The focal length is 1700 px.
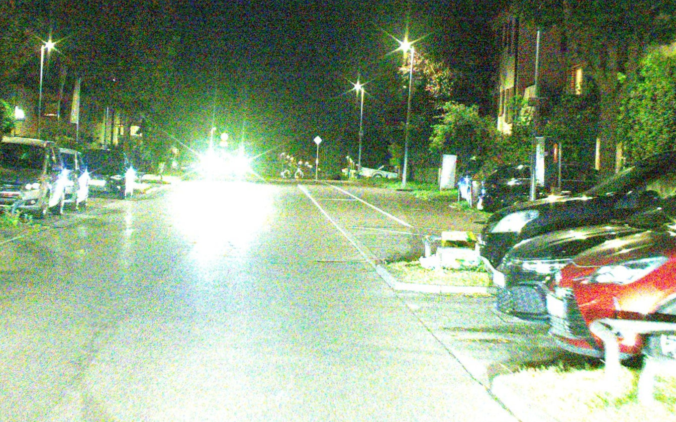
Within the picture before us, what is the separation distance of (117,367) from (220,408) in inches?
87.5

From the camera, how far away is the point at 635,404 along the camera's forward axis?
9.77 meters

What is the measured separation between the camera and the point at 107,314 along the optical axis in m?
15.9

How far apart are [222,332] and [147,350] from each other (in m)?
1.47

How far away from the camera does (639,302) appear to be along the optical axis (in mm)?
11638

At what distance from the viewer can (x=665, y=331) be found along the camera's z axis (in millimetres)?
10751

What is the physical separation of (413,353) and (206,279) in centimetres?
752

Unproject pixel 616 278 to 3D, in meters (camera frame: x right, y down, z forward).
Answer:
(1.93, 0.46, 11.86)

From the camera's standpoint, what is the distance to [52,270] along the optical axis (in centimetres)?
2133

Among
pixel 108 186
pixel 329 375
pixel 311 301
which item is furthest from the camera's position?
pixel 108 186

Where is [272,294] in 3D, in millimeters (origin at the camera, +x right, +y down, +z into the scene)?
(-731, 915, 18957)

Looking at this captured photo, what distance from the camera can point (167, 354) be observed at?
42.6 ft

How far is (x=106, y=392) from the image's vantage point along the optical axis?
36.1 feet

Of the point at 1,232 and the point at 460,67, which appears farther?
the point at 460,67

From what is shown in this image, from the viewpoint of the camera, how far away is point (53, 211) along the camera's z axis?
34.7m

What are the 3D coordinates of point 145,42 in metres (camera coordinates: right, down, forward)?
(-6.63, -5.79, 58.58)

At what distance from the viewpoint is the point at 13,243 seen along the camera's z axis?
86.2 ft

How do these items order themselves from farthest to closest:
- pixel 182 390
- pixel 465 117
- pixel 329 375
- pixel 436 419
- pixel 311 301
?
1. pixel 465 117
2. pixel 311 301
3. pixel 329 375
4. pixel 182 390
5. pixel 436 419

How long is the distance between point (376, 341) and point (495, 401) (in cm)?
352

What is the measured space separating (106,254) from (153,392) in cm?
1397

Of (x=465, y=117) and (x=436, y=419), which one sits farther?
(x=465, y=117)

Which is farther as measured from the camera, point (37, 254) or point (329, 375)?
point (37, 254)

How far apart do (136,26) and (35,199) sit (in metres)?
30.6
